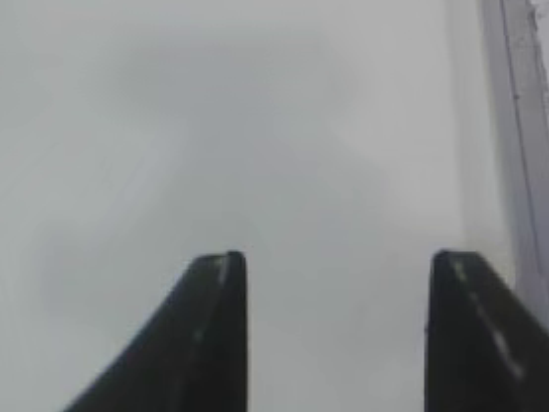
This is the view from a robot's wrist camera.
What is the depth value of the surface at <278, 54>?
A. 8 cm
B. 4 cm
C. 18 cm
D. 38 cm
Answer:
D
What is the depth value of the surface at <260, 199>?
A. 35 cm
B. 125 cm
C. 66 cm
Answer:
A
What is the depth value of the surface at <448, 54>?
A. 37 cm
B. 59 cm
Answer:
A
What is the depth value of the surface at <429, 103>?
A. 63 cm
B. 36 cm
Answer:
B
